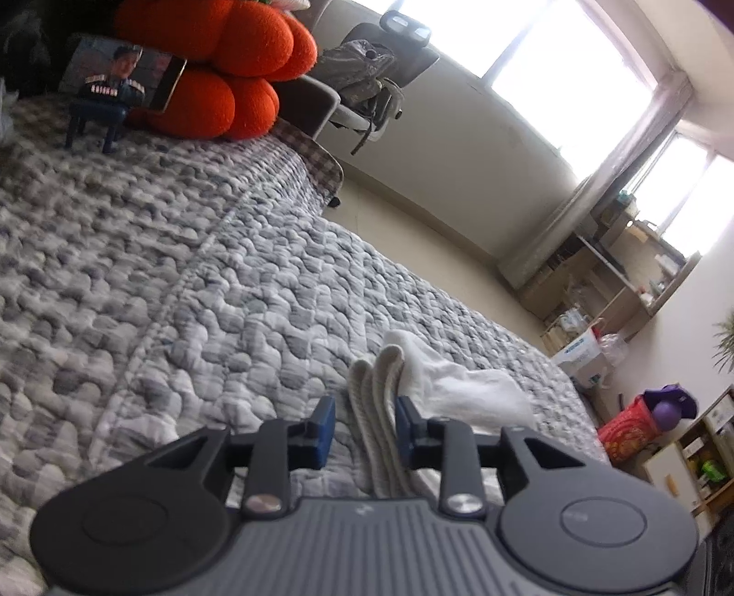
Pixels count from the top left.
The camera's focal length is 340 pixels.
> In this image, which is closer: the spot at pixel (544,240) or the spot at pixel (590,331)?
spot at pixel (590,331)
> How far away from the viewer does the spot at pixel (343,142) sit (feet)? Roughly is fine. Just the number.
7
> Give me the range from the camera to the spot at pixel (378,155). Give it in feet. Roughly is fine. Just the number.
7
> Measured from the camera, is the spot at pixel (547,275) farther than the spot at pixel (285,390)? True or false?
true
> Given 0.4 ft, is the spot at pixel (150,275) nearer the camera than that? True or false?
false
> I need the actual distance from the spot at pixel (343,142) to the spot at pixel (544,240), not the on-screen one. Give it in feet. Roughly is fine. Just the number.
5
